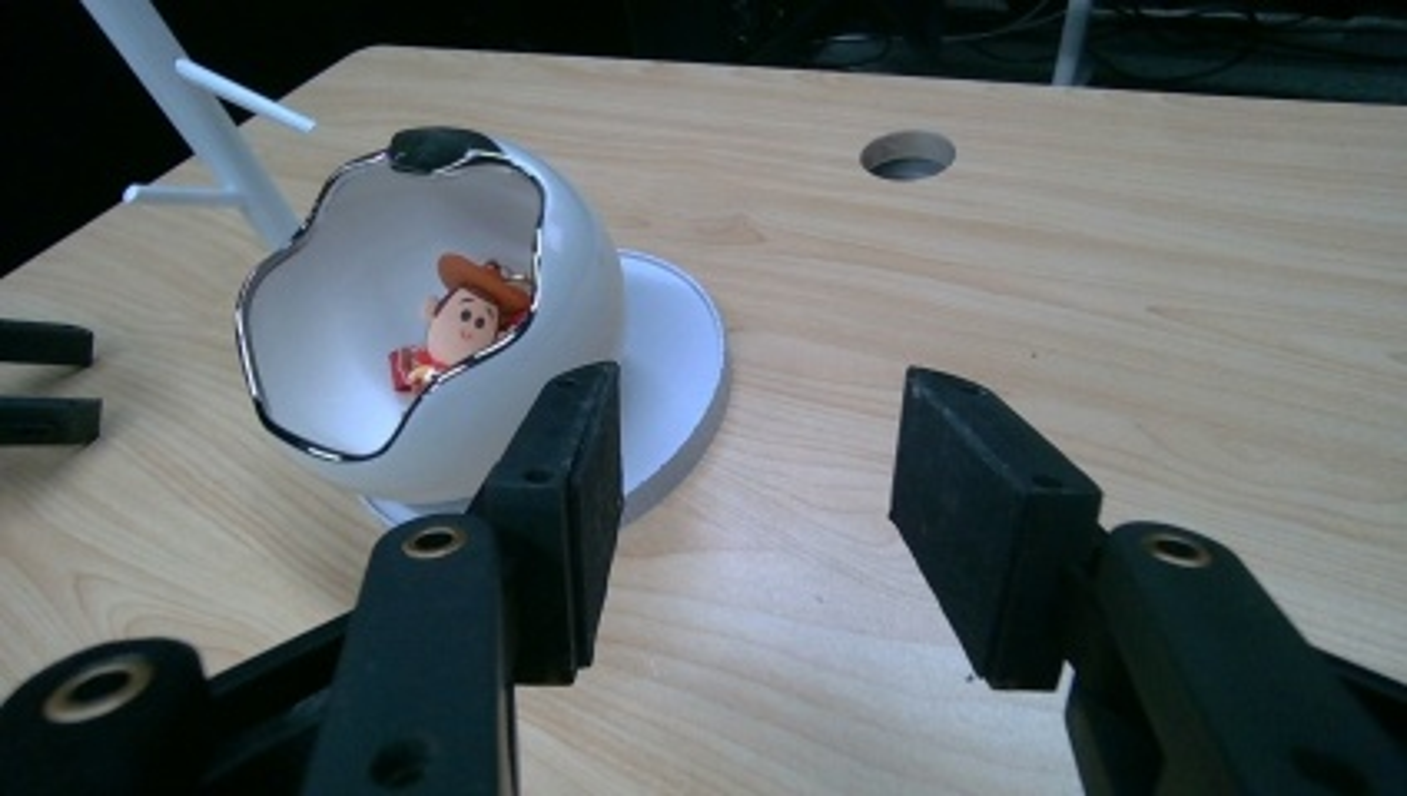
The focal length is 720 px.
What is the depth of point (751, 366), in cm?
30.8
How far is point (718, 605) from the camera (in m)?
0.239
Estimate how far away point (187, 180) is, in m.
0.540
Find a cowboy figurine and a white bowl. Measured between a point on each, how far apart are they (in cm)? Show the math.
Cowboy figurine: at (476, 313), depth ≈ 28.4 cm
White bowl: at (446, 194), depth ≈ 28.1 cm
Offset across the image ≈ 4.8 cm
Depth offset = 28.4 − 28.1 = 0.3 cm
Total distance = √(offset across the image² + depth offset²) = √(4.8² + 0.3²) = 4.8 cm
